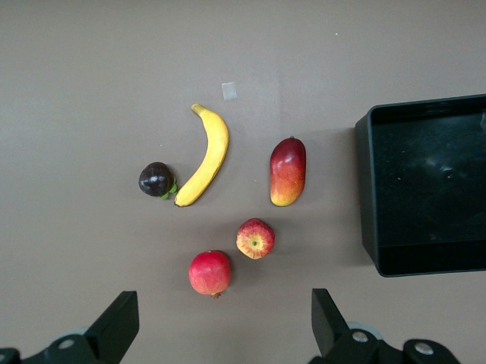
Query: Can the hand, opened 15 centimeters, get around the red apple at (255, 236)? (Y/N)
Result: Y
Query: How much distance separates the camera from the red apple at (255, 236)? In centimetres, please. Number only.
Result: 51.2
